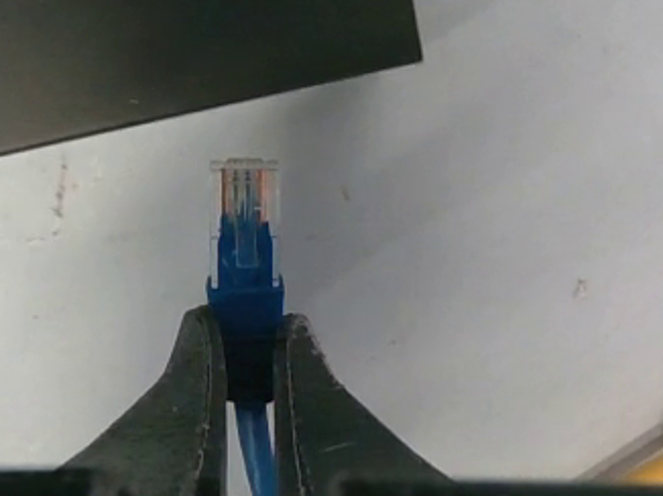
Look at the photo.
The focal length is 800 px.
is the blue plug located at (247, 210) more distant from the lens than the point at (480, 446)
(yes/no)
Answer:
no
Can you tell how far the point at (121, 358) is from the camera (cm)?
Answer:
15.2 cm
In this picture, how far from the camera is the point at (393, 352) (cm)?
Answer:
16.3 cm
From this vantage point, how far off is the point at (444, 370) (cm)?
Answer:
16.6 cm
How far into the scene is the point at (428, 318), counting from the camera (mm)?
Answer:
163 mm
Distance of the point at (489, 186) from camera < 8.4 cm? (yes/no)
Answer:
no
